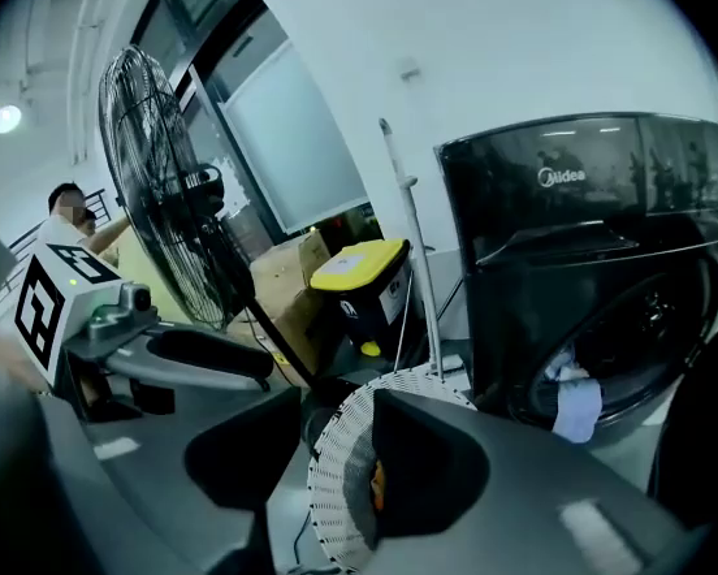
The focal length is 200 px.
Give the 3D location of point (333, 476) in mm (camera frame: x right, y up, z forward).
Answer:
(-49, -449, 348)

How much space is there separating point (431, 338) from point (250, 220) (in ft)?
5.58

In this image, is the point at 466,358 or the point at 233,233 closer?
the point at 466,358

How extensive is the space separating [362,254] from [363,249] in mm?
70

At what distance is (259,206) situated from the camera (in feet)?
4.64

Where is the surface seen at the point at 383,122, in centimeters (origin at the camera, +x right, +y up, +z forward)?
(5.7, 34.1, 34.2)

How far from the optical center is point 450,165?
0.16 meters

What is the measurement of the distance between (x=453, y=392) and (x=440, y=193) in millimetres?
765

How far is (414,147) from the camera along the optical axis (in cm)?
71.8

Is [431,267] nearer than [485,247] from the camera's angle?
No

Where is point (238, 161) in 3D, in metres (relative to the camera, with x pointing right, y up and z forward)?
(-0.907, 0.995, 1.211)

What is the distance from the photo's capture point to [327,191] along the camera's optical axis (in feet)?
4.18

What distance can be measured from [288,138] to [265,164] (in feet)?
0.94

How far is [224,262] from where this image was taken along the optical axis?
19.07 inches

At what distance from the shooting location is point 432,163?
0.73 metres

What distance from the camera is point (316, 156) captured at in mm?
1147

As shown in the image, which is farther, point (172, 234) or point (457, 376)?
point (457, 376)

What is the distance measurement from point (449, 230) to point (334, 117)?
724 mm

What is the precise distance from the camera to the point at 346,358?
111.5 cm

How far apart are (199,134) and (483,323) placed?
93.31 inches

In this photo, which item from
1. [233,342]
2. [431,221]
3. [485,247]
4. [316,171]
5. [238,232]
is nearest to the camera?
[233,342]

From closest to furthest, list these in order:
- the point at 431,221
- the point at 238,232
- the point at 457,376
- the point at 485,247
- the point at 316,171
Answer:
the point at 485,247 → the point at 457,376 → the point at 431,221 → the point at 316,171 → the point at 238,232

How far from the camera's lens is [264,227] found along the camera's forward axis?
1.53 meters
